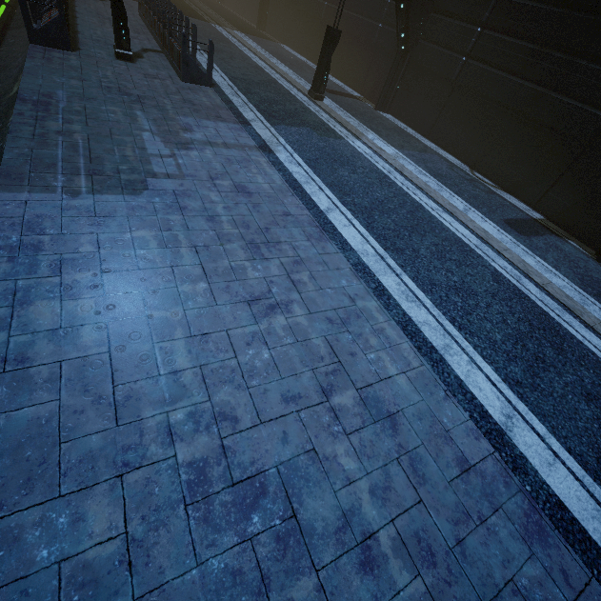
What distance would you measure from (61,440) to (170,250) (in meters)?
2.75

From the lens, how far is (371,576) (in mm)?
2505

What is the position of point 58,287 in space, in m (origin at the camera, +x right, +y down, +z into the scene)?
(-2.84, -0.16, 3.57)

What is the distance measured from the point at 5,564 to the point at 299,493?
2100 mm

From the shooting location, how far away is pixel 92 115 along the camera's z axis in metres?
6.80

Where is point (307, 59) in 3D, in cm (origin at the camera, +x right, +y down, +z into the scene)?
(47, -1704, 2165)

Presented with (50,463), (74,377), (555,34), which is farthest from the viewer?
(555,34)

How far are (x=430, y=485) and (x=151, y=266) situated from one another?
169 inches

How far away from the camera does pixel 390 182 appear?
9085mm

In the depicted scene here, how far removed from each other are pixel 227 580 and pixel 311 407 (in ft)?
5.25

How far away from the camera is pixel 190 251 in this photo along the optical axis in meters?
4.61

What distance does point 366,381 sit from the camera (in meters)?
3.85

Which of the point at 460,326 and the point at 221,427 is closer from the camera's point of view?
the point at 221,427

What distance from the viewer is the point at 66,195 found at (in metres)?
4.72

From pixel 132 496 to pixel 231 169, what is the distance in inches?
249

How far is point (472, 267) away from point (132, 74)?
1122 cm

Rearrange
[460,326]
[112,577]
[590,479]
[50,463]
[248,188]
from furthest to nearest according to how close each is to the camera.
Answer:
[248,188], [460,326], [590,479], [50,463], [112,577]

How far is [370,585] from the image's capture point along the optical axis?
2464 mm

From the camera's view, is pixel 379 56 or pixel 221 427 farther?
pixel 379 56

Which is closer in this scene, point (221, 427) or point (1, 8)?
point (221, 427)

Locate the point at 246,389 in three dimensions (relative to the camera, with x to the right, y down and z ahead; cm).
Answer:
(-60, 97, 334)

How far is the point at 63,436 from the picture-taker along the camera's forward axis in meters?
2.59

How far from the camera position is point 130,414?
285cm
